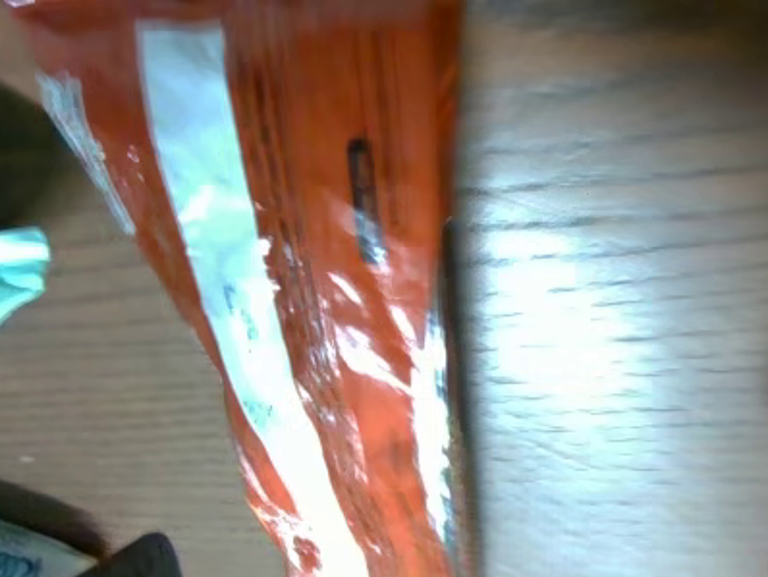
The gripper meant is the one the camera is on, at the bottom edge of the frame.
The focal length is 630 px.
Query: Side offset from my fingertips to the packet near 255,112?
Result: Left by 25 millimeters.
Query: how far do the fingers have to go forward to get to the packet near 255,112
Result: Roughly 8 millimeters.
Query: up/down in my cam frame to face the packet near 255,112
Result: Up.
